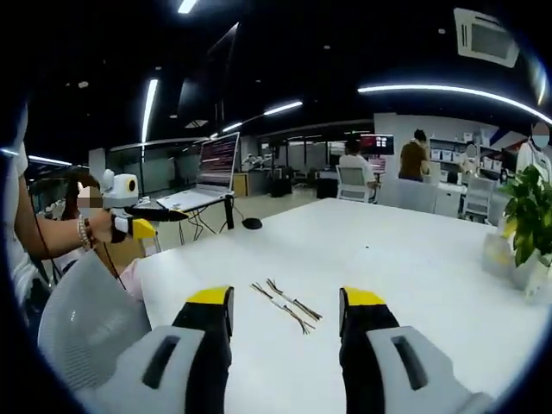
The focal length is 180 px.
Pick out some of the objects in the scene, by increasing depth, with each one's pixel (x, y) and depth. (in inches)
- black computer mouse: [249, 222], 29.8 in
- silver laptop: [217, 158], 30.2 in
- computer monitor: [217, 158], 30.2 in
- white office chair: [401, 193], 44.2 in
- white office chair: [352, 185], 93.6 in
- computer monitor: [371, 144], 117.1 in
- white desk: [323, 174], 175.2 in

